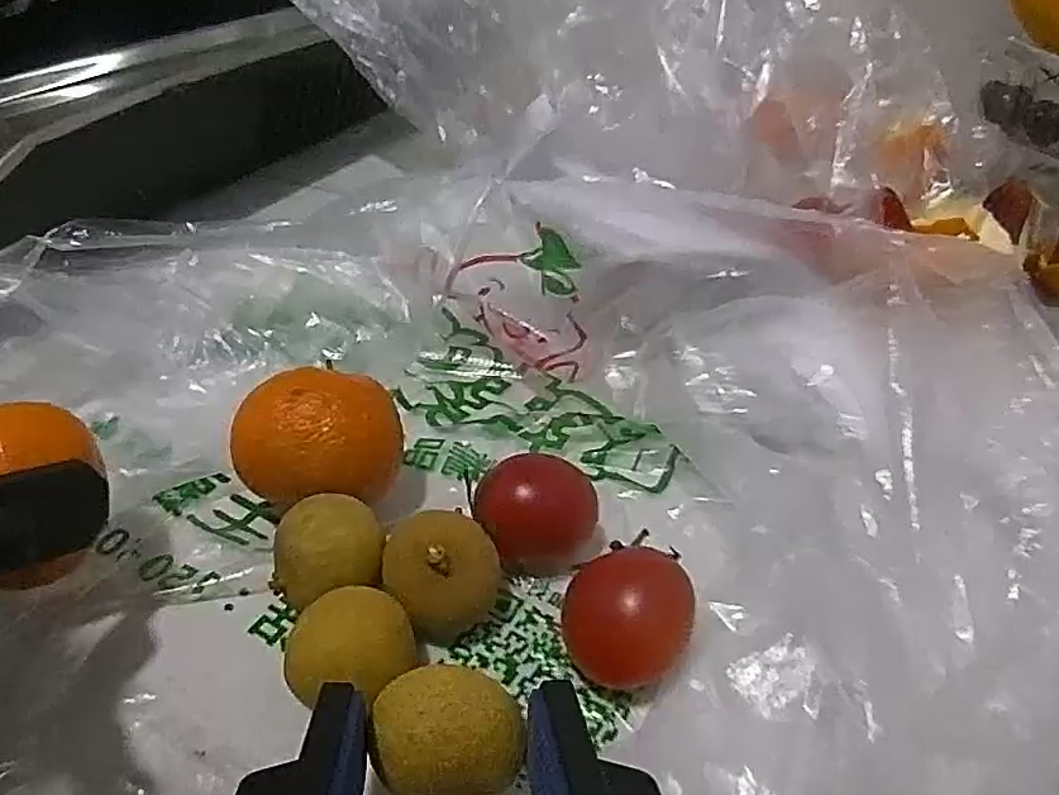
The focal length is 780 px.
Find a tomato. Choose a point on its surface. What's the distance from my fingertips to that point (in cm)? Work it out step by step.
Where the fingertips would meet: at (450, 712), depth ≈ 12.9 cm
Tomato: at (628, 610), depth ≈ 14.1 cm
Ahead = object depth - fingertip depth = 14.1 - 12.9 = 1.2 cm
Right of the fingertips ≈ 3.3 cm
Down from the fingertips ≈ -1.5 cm
Straight-line distance = sqrt(ahead^2 + right^2 + down^2) = sqrt(1.2^2 + 3.3^2 + (-1.5)^2) = 3.8 cm
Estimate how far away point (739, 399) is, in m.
0.181
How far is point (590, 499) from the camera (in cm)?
17.1
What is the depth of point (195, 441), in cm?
21.6
